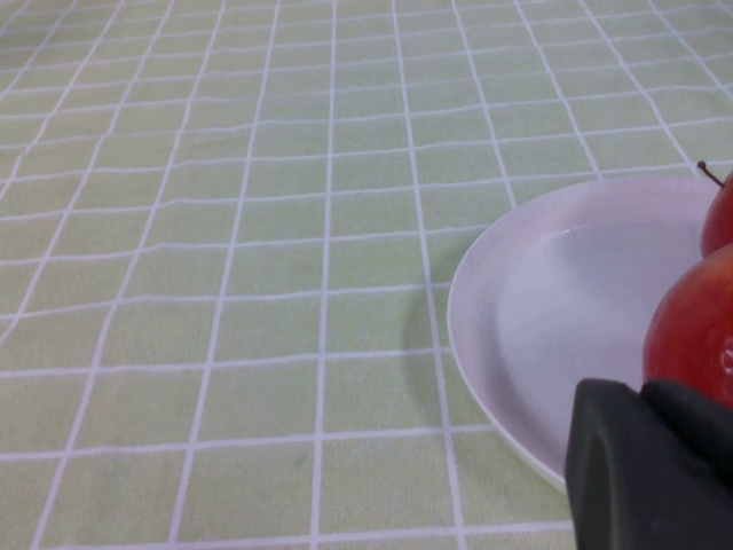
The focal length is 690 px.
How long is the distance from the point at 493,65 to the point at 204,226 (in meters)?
0.235

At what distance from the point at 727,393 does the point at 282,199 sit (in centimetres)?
24.9

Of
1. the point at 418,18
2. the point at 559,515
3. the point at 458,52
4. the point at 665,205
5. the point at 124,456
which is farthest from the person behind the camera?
the point at 418,18

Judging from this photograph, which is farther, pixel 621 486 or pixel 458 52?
pixel 458 52

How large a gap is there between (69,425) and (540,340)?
0.624ft

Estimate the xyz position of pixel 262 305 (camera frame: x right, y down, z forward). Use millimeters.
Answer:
(-45, 7, 316)

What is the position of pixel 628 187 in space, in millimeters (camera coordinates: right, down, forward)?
(124, -48, 328)

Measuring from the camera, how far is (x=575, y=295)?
0.989 feet

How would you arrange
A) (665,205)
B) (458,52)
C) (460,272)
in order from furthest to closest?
(458,52) → (665,205) → (460,272)

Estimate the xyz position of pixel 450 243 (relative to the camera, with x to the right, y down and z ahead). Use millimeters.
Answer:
(43, -23, 339)

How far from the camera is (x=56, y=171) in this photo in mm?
416

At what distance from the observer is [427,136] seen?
0.414m

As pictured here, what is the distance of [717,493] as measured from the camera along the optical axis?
7.7cm

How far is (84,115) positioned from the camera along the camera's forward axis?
468mm

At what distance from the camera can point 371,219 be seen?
1.175ft

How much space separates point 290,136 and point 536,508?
0.275m

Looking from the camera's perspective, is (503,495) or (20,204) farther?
(20,204)

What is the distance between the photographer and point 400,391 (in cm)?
27.3

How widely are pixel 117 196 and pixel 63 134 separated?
0.093 meters

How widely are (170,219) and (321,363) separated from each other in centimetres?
13.8

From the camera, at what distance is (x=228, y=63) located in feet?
1.676

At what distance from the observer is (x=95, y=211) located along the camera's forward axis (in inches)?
15.06

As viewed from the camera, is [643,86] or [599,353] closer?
[599,353]
